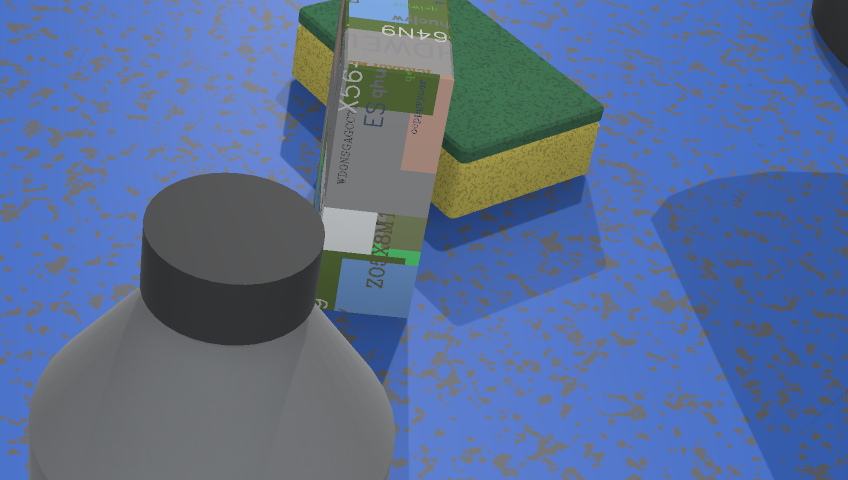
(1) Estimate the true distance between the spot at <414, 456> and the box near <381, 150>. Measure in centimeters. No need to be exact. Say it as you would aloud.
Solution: eight centimetres
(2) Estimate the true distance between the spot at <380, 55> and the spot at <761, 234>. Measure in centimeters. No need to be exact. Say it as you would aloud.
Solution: eighteen centimetres
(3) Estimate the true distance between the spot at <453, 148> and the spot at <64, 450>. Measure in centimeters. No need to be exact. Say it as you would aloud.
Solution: twenty-five centimetres
